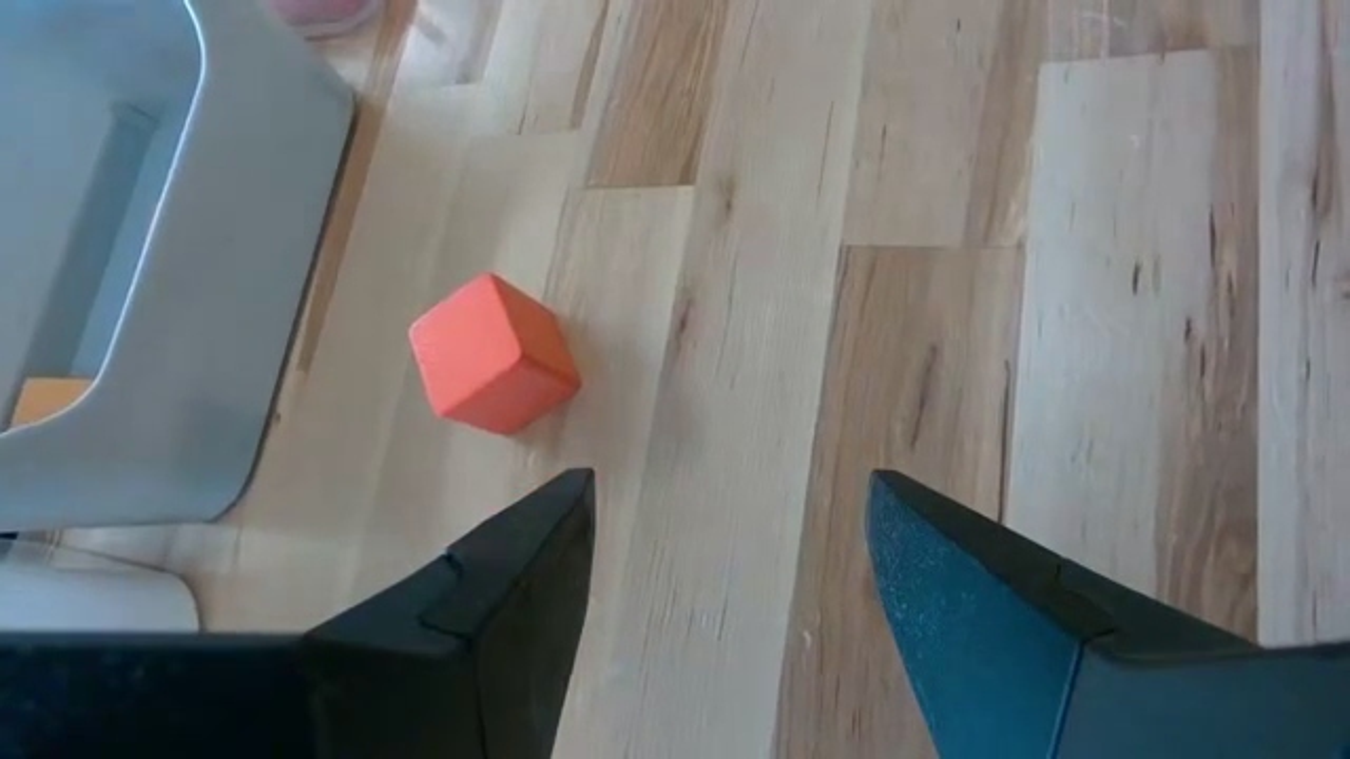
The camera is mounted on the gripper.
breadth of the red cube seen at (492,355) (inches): 1.7
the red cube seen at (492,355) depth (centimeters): 17.4
